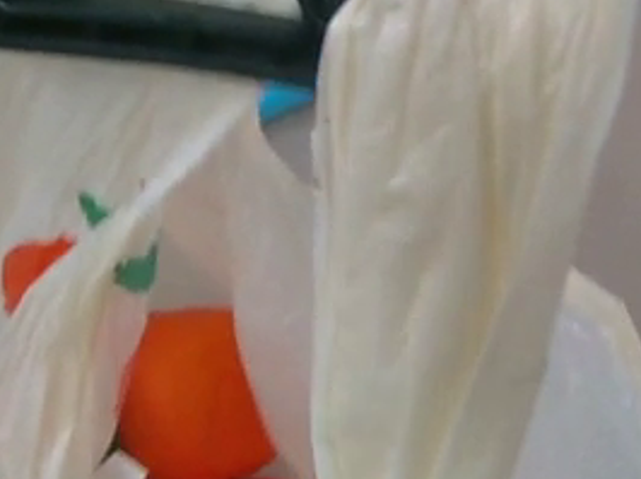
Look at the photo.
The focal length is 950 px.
What distance is the spot at pixel column 471, row 152 from the camera at? Measure in mm. Leave out the unit.
Answer: 88
How far away from the viewer does the spot at pixel column 478, row 417 sit? Measure in mm. Leave out the unit.
Answer: 86
What's the as-the-crow-flies distance from the spot at pixel column 478, row 417 to the spot at pixel column 514, row 265? Measure in mm. Leave out the unit.
Answer: 14
In the actual world, the spot at pixel column 471, row 152 is how far from the spot at pixel column 136, row 56? Measure in mm. Leave out the unit.
Answer: 74
Need depth of the spot at pixel column 478, row 13 from the camera. Measure in mm. Leave out the unit.
Answer: 89
Is the spot at pixel column 191, row 30 nearer to the point the photo was taken from than the spot at pixel column 514, row 265?
Answer: no
Camera distance of the spot at pixel column 136, row 56? Measure in mm. Leave out the unit.
Answer: 146
